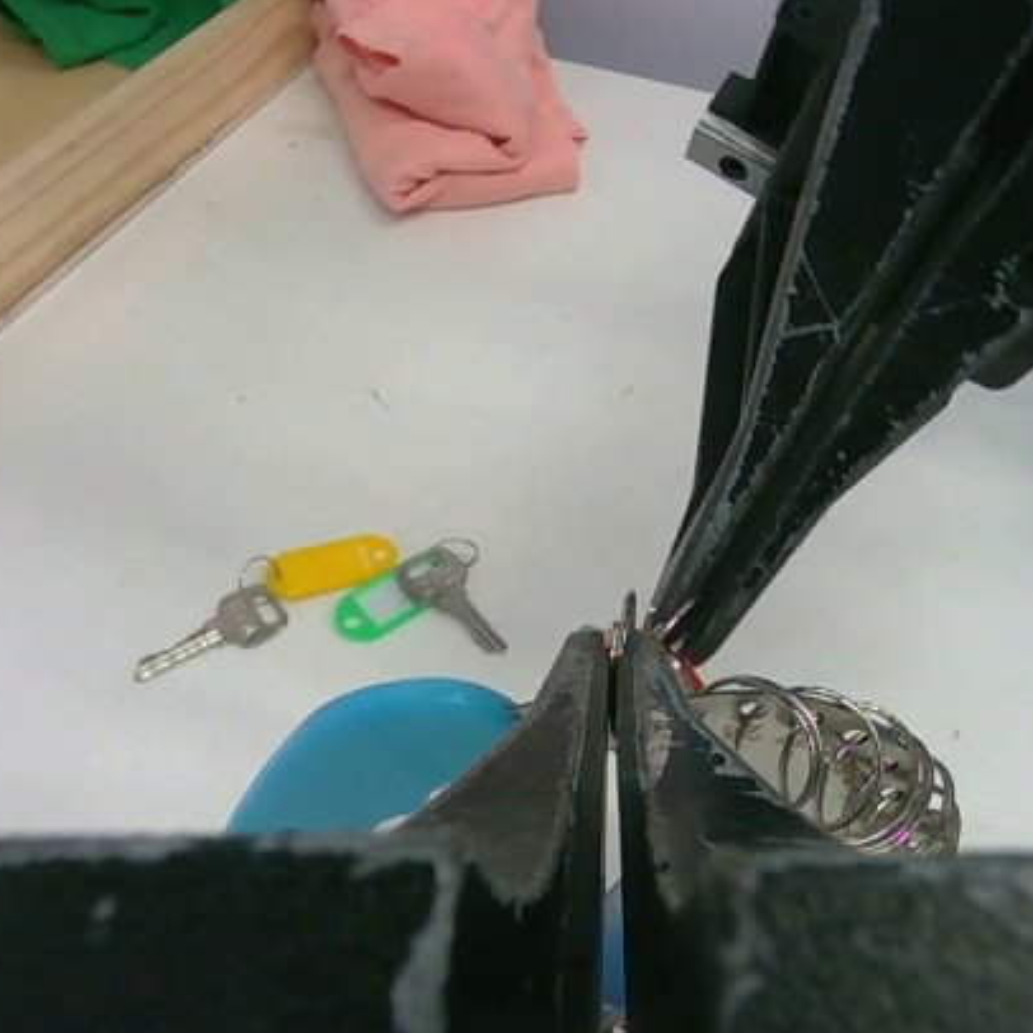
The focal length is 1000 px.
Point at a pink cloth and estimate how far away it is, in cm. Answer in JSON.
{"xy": [436, 67], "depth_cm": 52.1}
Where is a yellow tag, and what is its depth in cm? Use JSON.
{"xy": [326, 566], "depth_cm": 36.7}
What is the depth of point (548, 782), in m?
0.09
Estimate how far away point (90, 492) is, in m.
0.39
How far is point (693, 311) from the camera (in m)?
0.50
